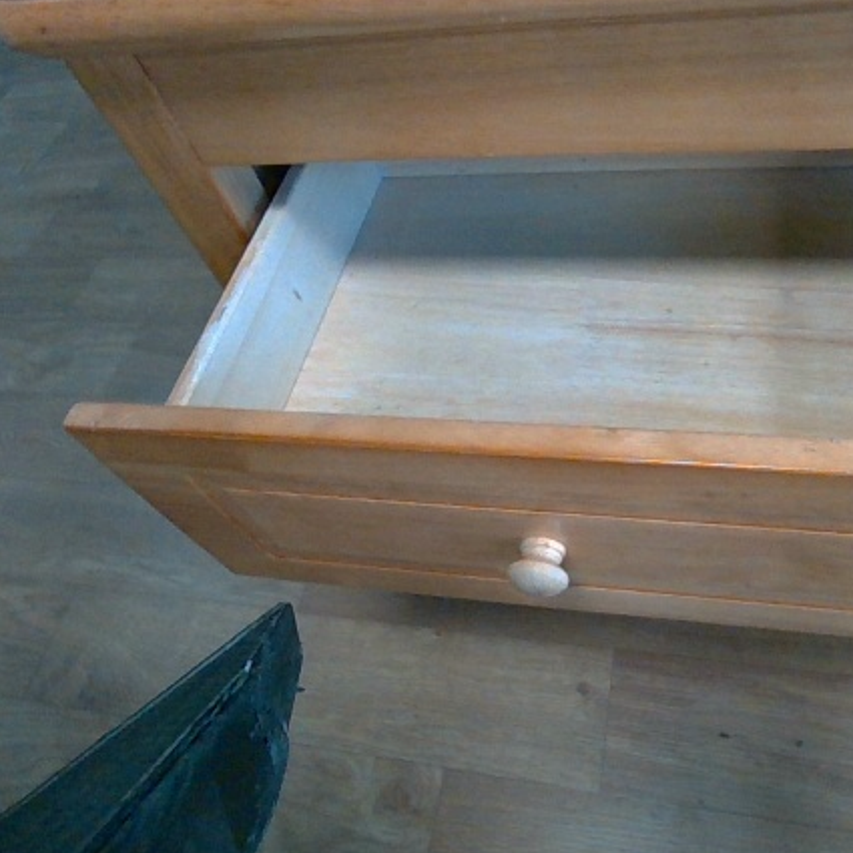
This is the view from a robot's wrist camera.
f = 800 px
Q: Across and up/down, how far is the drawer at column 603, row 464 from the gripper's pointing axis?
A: right 0.011 m, down 0.069 m
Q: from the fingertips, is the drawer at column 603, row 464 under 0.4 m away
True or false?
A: true
